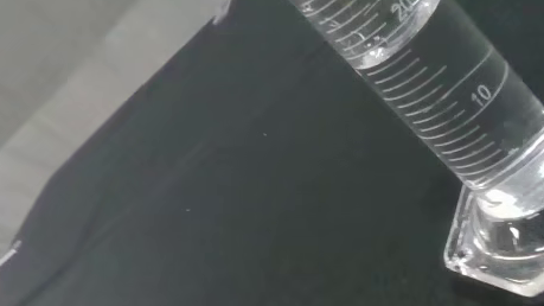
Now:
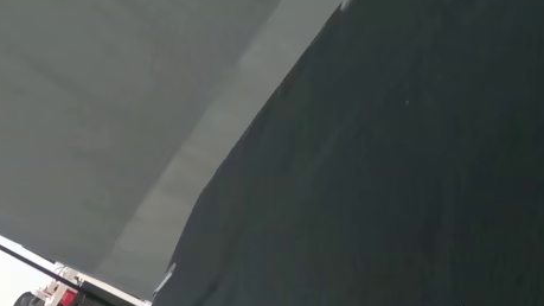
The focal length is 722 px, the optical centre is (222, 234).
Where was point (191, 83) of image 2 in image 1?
[52, 55]
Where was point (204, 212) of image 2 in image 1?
[56, 194]
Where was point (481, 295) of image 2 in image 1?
out of view
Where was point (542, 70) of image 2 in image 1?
[375, 136]
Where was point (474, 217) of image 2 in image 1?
[308, 251]
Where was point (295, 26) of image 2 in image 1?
[164, 18]
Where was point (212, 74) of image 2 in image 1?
[75, 49]
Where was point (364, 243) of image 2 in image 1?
[214, 256]
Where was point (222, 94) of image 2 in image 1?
[83, 71]
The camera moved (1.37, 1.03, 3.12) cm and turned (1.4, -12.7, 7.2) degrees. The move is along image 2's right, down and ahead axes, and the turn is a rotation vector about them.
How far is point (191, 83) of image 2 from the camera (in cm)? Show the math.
Same point in image 1: (52, 55)
Lens distortion: small
With the camera's turn undone = (52, 55) rotated by (-1.4, 12.7, -7.2) degrees = (196, 91)
Disparity in y = 91 − 83 = 8 px, too small to triangulate
Depth ≈ 168.2 cm
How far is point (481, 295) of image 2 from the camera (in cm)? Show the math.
Same point in image 1: out of view, so can't triangulate
Depth ≈ 20.5 cm
